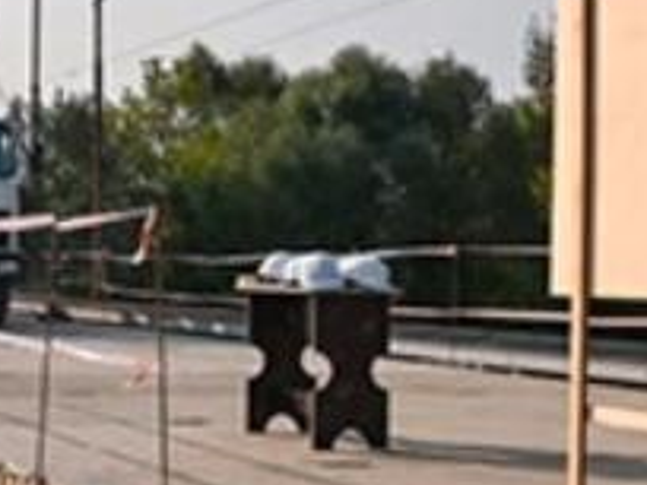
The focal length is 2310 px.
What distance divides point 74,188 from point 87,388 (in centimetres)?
5501

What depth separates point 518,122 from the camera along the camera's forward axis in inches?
2521

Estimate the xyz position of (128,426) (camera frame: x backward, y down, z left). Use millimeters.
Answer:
(-12864, 1025, 1079)

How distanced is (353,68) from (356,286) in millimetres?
53226

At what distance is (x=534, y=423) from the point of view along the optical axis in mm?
13894

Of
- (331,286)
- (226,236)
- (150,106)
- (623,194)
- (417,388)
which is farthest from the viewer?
(150,106)

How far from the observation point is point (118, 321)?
34069 millimetres

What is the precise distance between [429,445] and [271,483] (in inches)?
91.1

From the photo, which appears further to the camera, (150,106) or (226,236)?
(150,106)

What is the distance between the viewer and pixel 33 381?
16.8 m

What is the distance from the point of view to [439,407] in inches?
593

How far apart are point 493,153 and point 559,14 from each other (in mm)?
56243

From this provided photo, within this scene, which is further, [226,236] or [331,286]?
[226,236]

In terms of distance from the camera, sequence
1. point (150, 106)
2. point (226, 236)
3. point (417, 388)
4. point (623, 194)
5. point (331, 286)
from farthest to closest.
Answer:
point (150, 106) → point (226, 236) → point (417, 388) → point (331, 286) → point (623, 194)

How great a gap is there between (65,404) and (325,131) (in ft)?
158

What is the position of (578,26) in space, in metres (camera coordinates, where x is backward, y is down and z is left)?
(-7.66, -0.70, -0.82)

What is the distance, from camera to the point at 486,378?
61.5 feet

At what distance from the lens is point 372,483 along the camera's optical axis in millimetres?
10072

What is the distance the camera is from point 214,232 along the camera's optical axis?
61336 millimetres

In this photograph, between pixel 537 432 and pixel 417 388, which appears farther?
pixel 417 388

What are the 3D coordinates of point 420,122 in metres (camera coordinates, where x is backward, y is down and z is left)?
(-64.40, -3.31, -2.62)

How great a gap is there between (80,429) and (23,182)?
19.4 m

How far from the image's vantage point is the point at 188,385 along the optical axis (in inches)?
658
